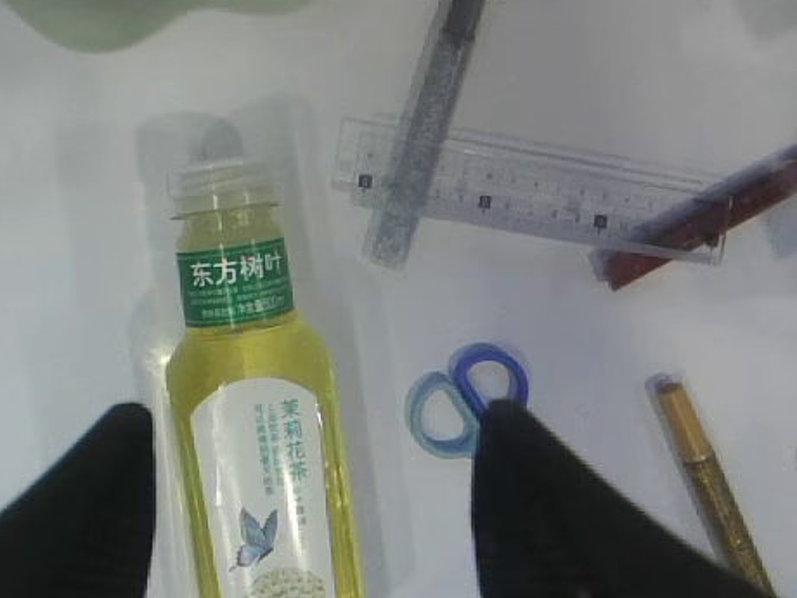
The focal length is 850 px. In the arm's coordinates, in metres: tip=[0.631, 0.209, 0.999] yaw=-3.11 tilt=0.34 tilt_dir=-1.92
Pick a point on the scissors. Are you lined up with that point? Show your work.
Scissors: at (458, 385)
Where the gripper would land: (239, 302)
Gap right in the picture ≈ 0.094 m
Gap up in the picture ≈ -0.042 m
Picture right, in the arm's axes = (cos(yaw), sin(yaw)) = (cos(-3.11), sin(-3.11)) = (-1.000, -0.032)
Picture up, in the arm's axes = (-sin(yaw), cos(yaw)) = (0.032, -1.000)
Move = gap right × picture right + gap up × picture up = 0.094 × (-1.000, -0.032) + (-0.042) × (0.032, -1.000) = (-0.095, 0.039) m
Target = tip + move = (0.631, 0.209) + (-0.095, 0.039) = (0.536, 0.248) m
Length of the move = √((-0.095)² + 0.039²) = 0.103 m
Lined up (within 0.02 m)? 0.103 ≥ 0.02, so no
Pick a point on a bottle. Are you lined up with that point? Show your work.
Bottle: at (250, 370)
Where the gripper would land: (239, 302)
Gap right in the picture ≈ 0.003 m
Gap up in the picture ≈ -0.022 m
Picture right, in the arm's axes = (cos(yaw), sin(yaw)) = (cos(-3.11), sin(-3.11)) = (-1.000, -0.032)
Picture up, in the arm's axes = (-sin(yaw), cos(yaw)) = (0.032, -1.000)
Move = gap right × picture right + gap up × picture up = 0.003 × (-1.000, -0.032) + (-0.022) × (0.032, -1.000) = (-0.004, 0.022) m
Target = tip + move = (0.631, 0.209) + (-0.004, 0.022) = (0.627, 0.231) m
Length of the move = √((-0.004)² + 0.022²) = 0.022 m
Lined up (within 0.02 m)? 0.022 ≥ 0.02, so no
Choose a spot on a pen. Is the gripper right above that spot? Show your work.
Pen: at (719, 508)
Where the gripper would land: (239, 302)
Gap right in the picture ≈ 0.208 m
Gap up in the picture ≈ -0.096 m
Picture right, in the arm's axes = (cos(yaw), sin(yaw)) = (cos(-3.11), sin(-3.11)) = (-1.000, -0.032)
Picture up, in the arm's axes = (-sin(yaw), cos(yaw)) = (0.032, -1.000)
Move = gap right × picture right + gap up × picture up = 0.208 × (-1.000, -0.032) + (-0.096) × (0.032, -1.000) = (-0.211, 0.089) m
Target = tip + move = (0.631, 0.209) + (-0.211, 0.089) = (0.420, 0.298) m
Length of the move = √((-0.211)² + 0.089²) = 0.229 m
Lined up (within 0.02 m)? 0.229 ≥ 0.02, so no
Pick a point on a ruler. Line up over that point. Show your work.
Ruler: at (503, 182)
Where the gripper would land: (239, 302)
Gap right in the picture ≈ 0.112 m
Gap up in the picture ≈ 0.042 m
Picture right, in the arm's axes = (cos(yaw), sin(yaw)) = (cos(-3.11), sin(-3.11)) = (-1.000, -0.032)
Picture up, in the arm's axes = (-sin(yaw), cos(yaw)) = (0.032, -1.000)
Move = gap right × picture right + gap up × picture up = 0.112 × (-1.000, -0.032) + 0.042 × (0.032, -1.000) = (-0.111, -0.046) m
Target = tip + move = (0.631, 0.209) + (-0.111, -0.046) = (0.520, 0.163) m
Length of the move = √((-0.111)² + (-0.046)²) = 0.120 m
Lined up to begin with (within 0.02 m)? 0.120 ≥ 0.02, so no
